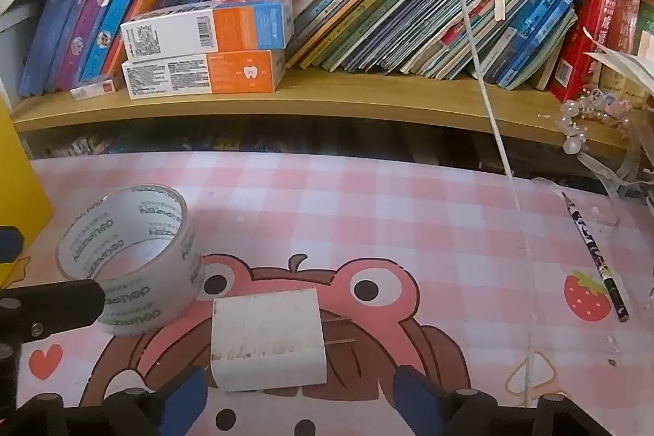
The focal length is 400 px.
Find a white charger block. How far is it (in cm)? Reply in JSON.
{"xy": [268, 338], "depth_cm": 17.3}
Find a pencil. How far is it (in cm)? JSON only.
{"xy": [597, 255], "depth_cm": 22.2}
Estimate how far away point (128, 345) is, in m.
0.205
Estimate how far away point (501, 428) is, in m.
0.072
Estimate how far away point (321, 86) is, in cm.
32.0
